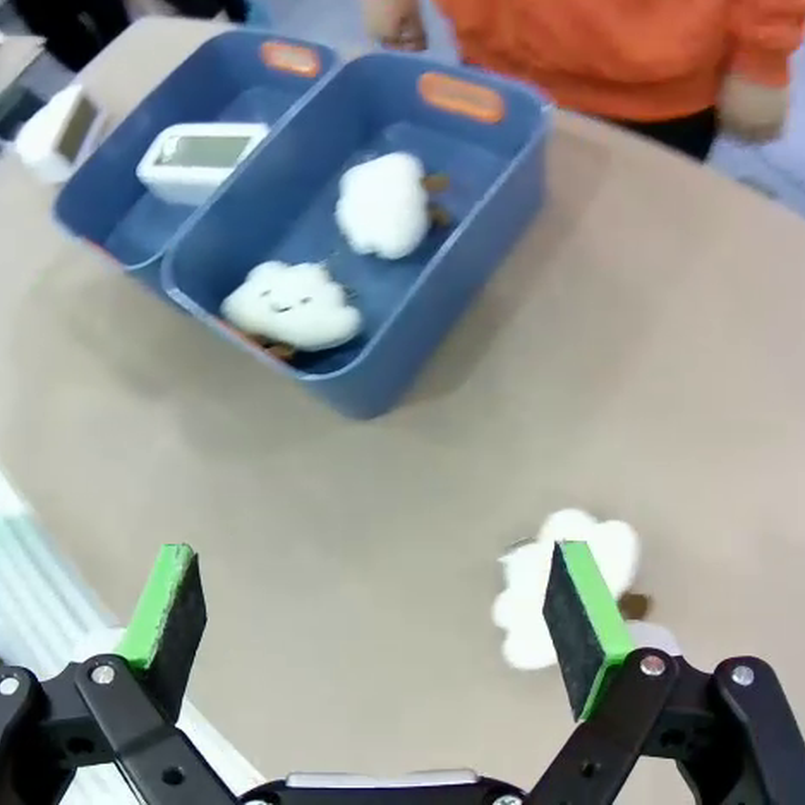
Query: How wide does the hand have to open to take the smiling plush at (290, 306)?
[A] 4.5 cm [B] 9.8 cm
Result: B
